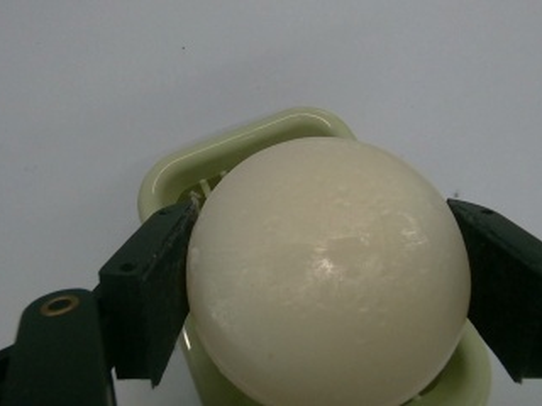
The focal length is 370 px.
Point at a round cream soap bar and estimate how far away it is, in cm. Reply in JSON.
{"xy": [329, 271], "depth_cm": 7.2}
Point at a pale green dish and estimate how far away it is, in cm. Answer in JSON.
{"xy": [187, 173], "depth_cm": 14.0}
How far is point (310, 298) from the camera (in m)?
0.071
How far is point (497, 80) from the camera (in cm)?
19.2
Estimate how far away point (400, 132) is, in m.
0.179
